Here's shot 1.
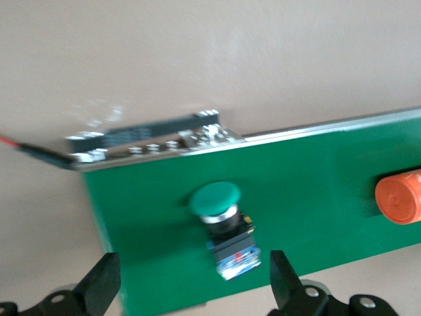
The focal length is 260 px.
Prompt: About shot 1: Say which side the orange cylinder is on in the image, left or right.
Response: right

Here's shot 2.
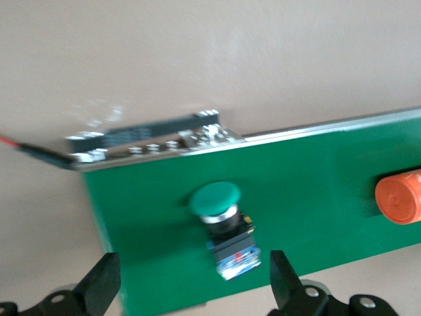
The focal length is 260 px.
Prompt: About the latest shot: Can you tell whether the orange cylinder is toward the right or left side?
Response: right

